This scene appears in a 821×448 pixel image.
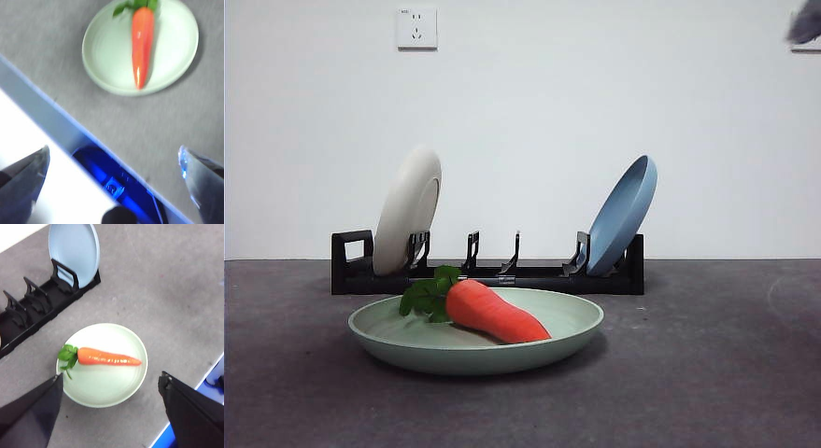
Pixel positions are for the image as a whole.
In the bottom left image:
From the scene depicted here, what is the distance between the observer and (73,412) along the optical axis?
1.431ft

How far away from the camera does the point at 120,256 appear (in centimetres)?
68.6

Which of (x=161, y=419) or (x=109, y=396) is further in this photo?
(x=109, y=396)

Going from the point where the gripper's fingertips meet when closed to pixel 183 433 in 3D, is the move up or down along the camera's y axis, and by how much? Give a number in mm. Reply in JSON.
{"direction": "down", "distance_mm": 19}

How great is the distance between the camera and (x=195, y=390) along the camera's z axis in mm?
104

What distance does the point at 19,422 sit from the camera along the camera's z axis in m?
0.08

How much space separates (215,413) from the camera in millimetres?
82

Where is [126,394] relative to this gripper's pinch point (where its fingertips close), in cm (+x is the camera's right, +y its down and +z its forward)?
(3.0, 9.0, 29.2)

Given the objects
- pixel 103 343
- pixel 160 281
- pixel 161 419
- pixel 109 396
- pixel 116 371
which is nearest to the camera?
pixel 161 419

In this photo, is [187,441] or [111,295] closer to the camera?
[187,441]

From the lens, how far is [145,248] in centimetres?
69.3

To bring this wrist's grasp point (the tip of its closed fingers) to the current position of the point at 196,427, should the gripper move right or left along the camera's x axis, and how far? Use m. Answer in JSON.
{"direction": "right", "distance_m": 0.035}

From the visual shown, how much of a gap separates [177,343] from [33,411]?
446 mm

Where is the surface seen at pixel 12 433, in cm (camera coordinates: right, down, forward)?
(-3.6, 3.5, 7.7)

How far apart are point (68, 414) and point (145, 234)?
0.63 m

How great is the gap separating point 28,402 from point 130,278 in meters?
0.58

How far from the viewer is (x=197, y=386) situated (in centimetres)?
43.9

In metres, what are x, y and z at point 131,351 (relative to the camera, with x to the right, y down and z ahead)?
(0.043, 0.036, 0.481)

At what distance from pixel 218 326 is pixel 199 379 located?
0.15 m

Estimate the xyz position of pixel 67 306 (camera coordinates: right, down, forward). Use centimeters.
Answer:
(-12.4, -8.1, 59.1)

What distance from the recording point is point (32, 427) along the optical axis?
0.09 m

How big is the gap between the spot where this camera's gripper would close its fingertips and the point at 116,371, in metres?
0.34

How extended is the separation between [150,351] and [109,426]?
7.31 inches

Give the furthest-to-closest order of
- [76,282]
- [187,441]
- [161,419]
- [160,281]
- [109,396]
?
[160,281] > [76,282] > [109,396] > [161,419] > [187,441]

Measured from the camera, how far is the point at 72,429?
1.372ft

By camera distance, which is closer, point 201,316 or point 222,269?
point 201,316

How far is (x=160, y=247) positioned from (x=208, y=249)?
0.15 m
